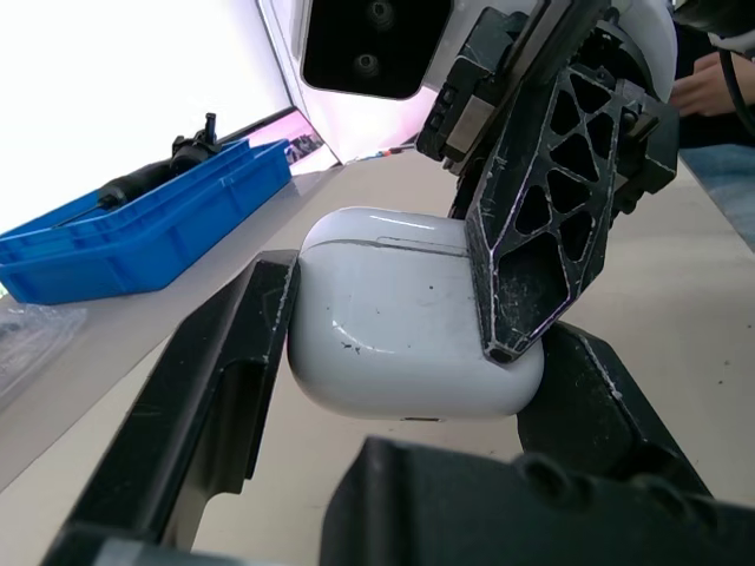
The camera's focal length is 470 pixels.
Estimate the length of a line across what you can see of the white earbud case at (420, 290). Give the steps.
Actual size: about 3.8 cm
Edge pixels: (410, 418), (427, 216)
Size in pixels = sqrt((427 - 410)^2 + (418 - 216)^2) = 203 px
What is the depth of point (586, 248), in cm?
8.1
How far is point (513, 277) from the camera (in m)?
0.080
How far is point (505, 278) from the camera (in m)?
0.080
